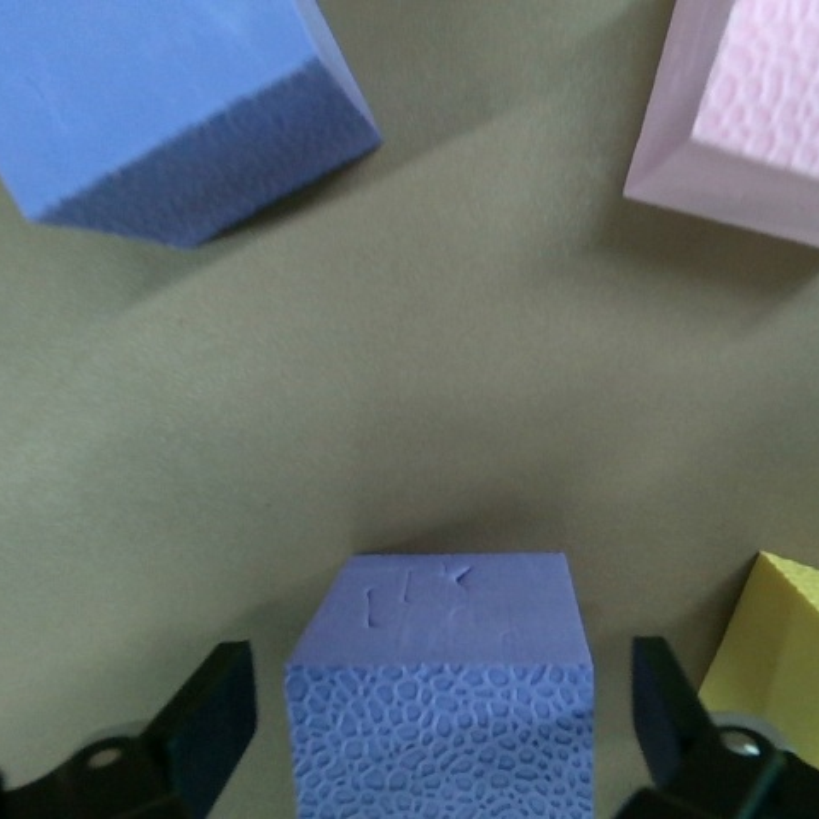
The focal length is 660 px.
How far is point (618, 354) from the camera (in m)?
0.175
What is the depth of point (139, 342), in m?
0.177
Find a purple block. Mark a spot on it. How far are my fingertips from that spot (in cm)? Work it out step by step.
Where the fingertips would meet: at (443, 652), depth ≈ 16.4 cm
Purple block: at (439, 673), depth ≈ 12.7 cm
Ahead = object depth - fingertip depth = 12.7 - 16.4 = -3.7 cm
Right of the fingertips ≈ 0.2 cm
Down from the fingertips ≈ -0.9 cm
Distance = sqrt(ahead^2 + right^2 + down^2) = sqrt((-3.7)^2 + 0.2^2 + (-0.9)^2) = 3.8 cm
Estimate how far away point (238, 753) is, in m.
0.139
